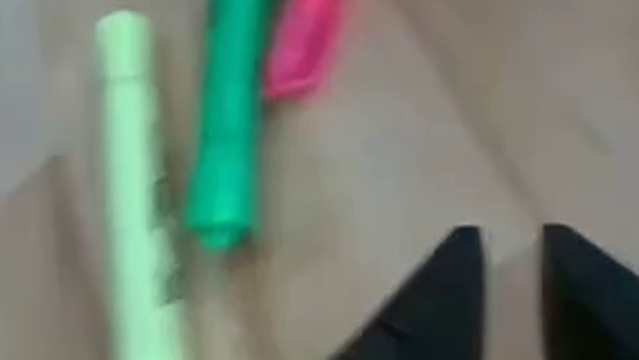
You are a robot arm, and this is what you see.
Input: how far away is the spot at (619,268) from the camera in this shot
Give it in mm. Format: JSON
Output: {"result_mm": 84}
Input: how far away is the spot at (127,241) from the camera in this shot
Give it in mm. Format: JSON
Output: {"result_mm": 215}
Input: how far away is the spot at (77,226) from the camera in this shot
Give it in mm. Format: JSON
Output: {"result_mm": 252}
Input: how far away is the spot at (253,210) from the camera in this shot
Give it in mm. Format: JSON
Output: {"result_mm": 205}
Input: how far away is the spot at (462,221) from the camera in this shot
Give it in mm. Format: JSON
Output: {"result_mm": 175}
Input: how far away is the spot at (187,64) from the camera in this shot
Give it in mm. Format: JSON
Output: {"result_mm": 243}
